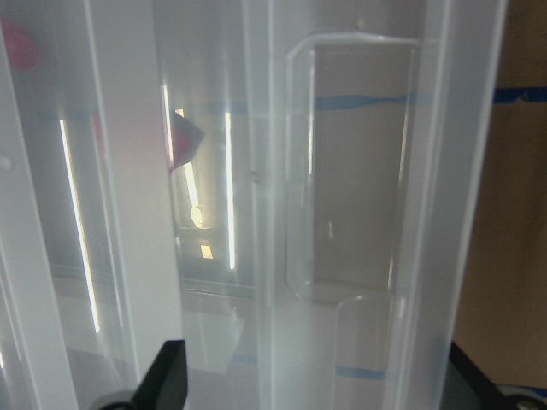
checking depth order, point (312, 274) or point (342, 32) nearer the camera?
point (342, 32)
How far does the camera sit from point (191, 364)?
roughly 38.7 centimeters
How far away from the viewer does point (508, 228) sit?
roughly 29.1 centimeters
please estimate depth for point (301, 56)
roughly 28.3 centimeters
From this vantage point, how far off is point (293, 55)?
roughly 28.4 centimeters
